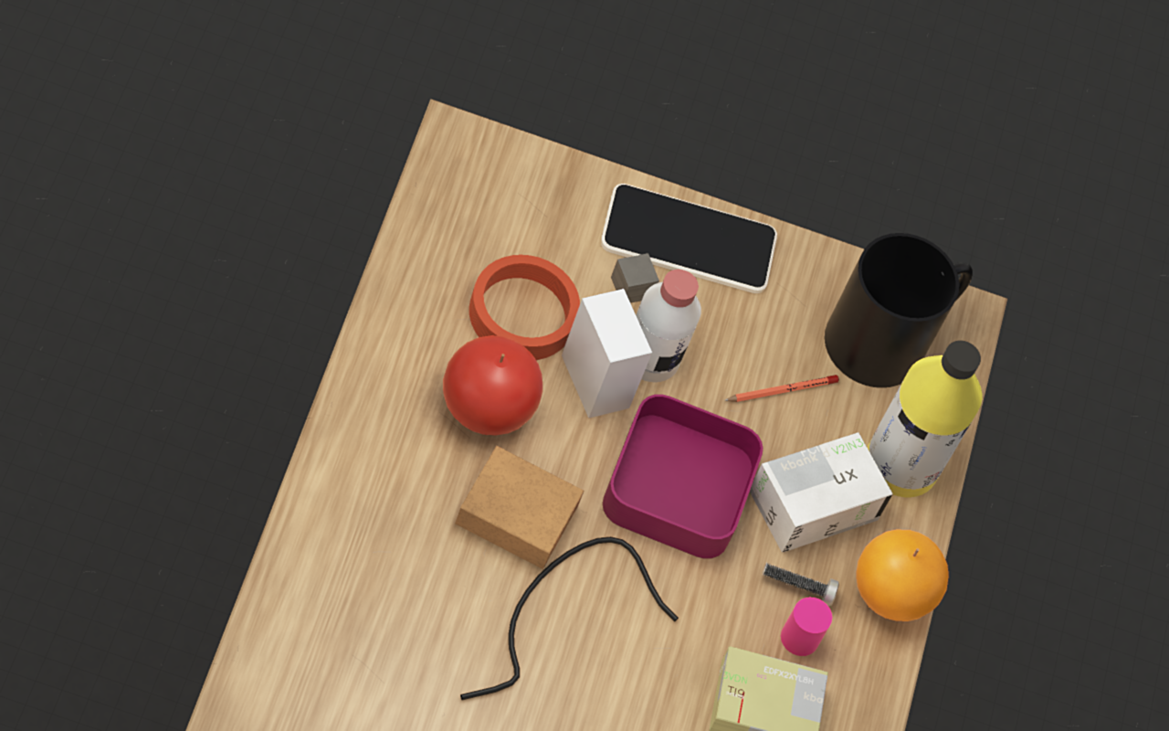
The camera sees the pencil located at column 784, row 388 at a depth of 2.70 m.
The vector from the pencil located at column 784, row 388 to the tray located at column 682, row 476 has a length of 0.13 m.
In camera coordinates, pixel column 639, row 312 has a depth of 2.63 m.
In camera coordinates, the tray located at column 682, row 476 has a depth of 2.64 m.
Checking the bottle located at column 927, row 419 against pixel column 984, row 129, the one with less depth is the bottle located at column 927, row 419.
